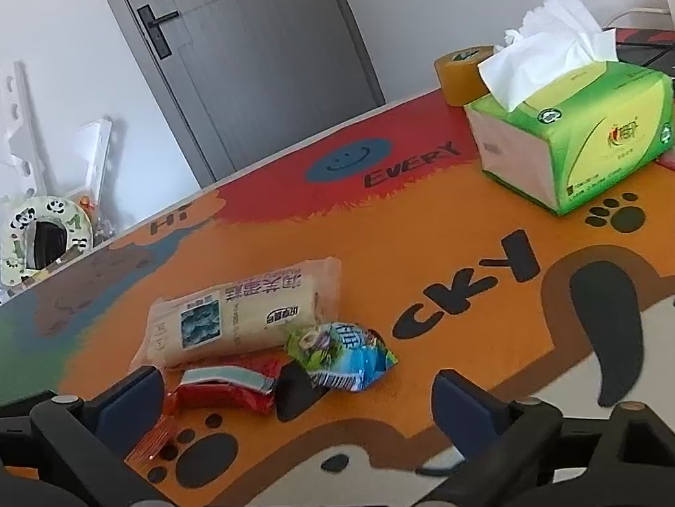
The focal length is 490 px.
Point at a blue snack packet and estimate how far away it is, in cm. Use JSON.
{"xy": [341, 355], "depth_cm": 21.5}
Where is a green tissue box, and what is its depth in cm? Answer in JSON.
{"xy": [604, 118], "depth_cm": 24.0}
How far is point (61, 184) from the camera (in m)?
1.805
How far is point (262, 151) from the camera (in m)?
1.979
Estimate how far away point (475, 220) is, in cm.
30.5
